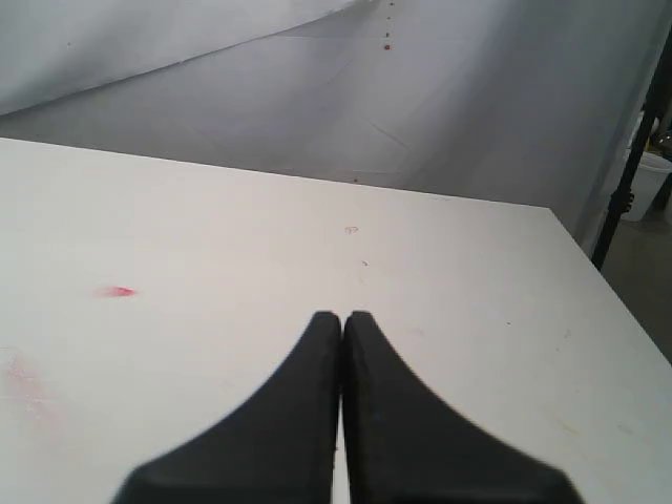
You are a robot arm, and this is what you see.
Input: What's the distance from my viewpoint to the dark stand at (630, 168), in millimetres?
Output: 976 millimetres.
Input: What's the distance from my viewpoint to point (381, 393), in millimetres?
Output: 80 millimetres.
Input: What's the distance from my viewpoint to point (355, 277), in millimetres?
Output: 510 millimetres.
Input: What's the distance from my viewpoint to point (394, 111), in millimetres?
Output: 955 millimetres.
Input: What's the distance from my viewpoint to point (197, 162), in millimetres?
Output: 996 millimetres.
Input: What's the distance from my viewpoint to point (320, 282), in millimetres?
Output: 494 millimetres.
